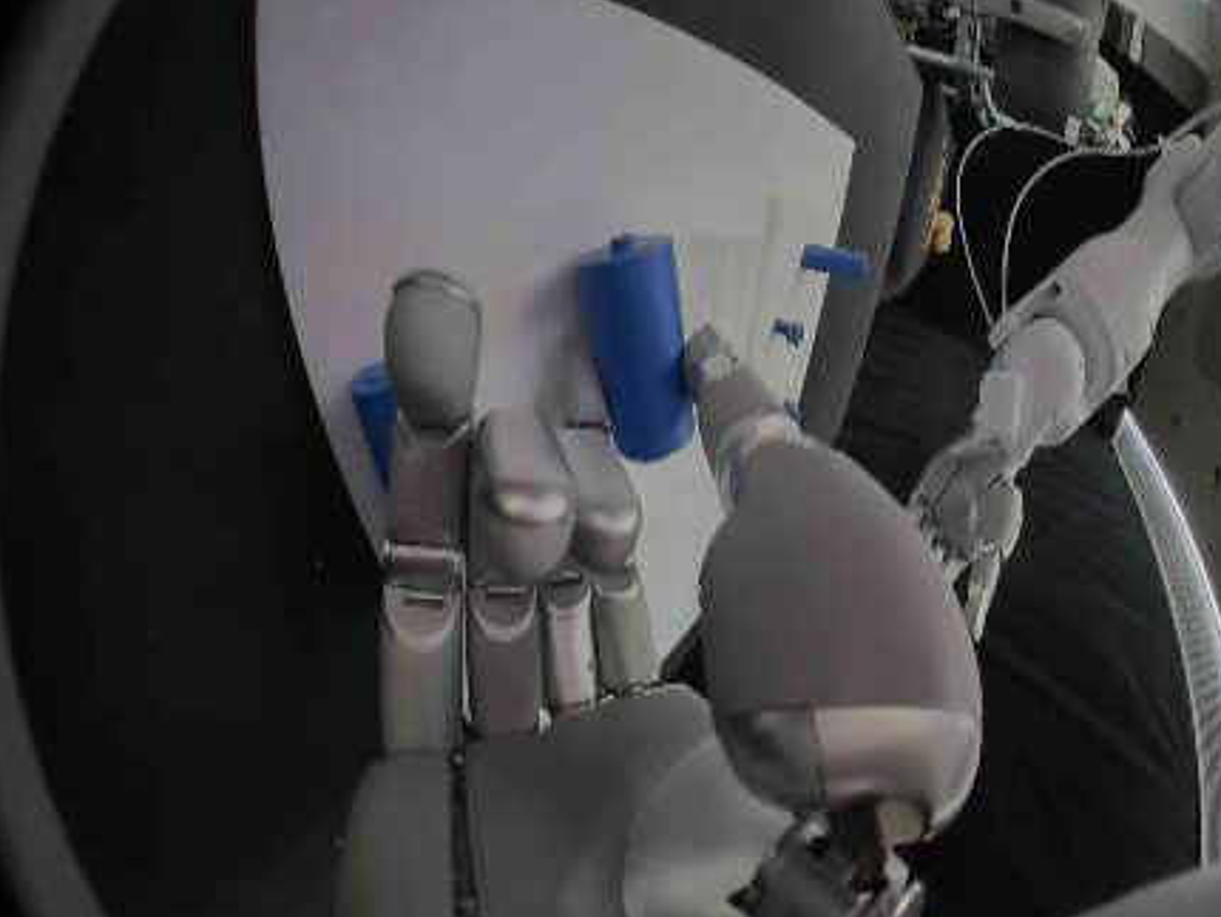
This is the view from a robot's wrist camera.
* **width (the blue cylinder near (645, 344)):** 3.2 cm
